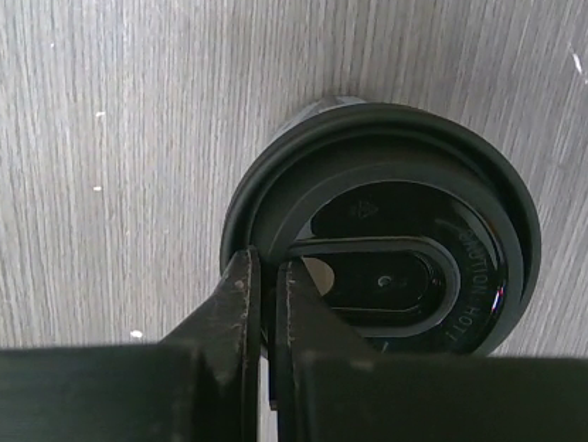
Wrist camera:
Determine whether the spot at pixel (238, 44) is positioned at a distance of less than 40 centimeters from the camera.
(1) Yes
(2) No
1
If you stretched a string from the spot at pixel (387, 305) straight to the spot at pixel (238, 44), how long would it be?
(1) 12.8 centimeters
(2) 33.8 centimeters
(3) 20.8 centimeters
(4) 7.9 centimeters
1
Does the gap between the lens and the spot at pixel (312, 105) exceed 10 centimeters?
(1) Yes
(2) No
1
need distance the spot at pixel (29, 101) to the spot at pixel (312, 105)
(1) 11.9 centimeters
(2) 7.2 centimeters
1
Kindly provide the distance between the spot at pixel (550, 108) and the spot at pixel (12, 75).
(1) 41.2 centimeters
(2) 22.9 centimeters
2
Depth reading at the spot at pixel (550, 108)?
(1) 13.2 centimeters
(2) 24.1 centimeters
2
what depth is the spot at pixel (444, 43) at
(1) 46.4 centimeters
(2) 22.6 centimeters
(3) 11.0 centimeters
2
